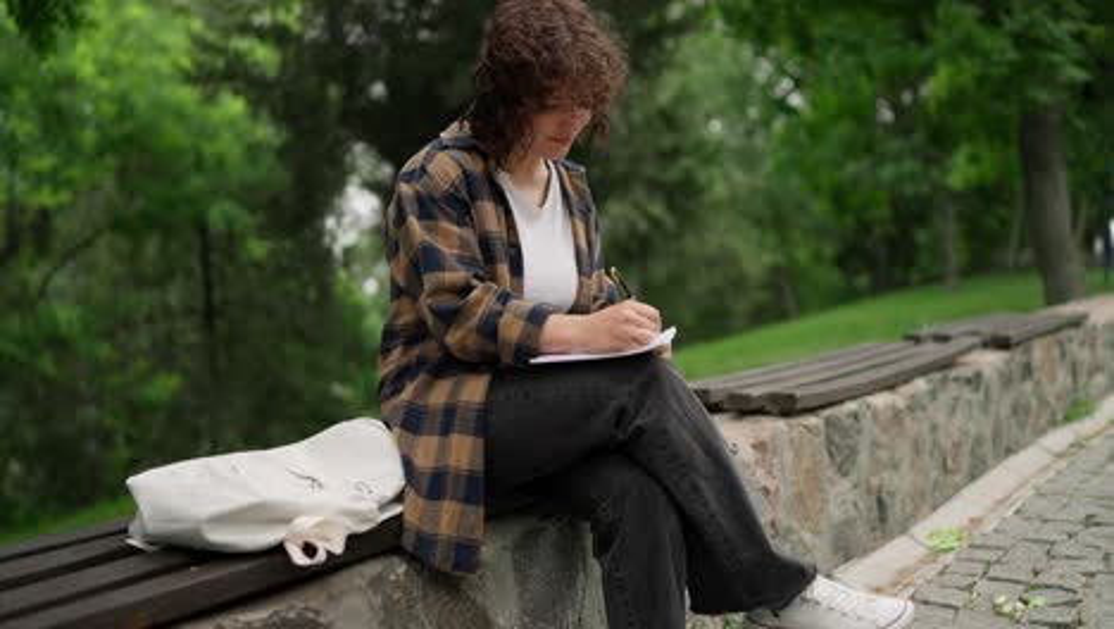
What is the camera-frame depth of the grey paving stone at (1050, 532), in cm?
375.1
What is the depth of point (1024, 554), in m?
3.518
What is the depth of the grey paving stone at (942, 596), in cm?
317.6
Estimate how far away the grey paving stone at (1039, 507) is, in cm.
413.3
